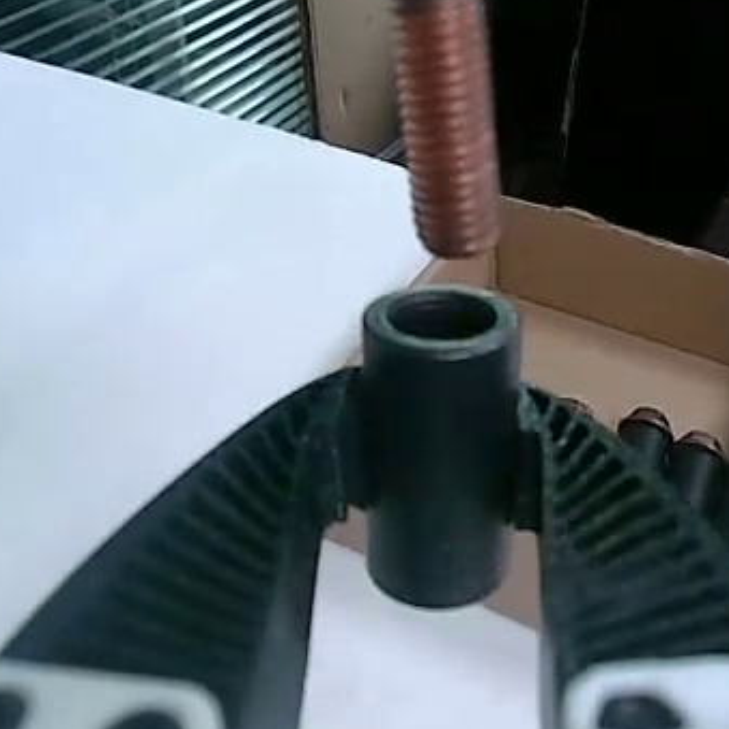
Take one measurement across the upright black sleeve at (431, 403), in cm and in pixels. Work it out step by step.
Real size ≈ 4.5 cm
Opposite edges: (418, 290), (457, 608)
Apparent size = √((457 - 418)² + (608 - 290)²) = 320 px
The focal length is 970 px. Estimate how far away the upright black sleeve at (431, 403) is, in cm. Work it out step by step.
Depth = focal length · real size / apparent size = 970 · 4.5 / 320 = 13.6 cm
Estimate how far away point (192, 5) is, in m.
1.103
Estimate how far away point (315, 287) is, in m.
0.444
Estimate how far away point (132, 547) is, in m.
0.098
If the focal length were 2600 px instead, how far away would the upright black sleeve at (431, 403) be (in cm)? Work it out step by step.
Depth = focal length · real size / apparent size = 2600 · 4.5 / 320 = 36.6 cm
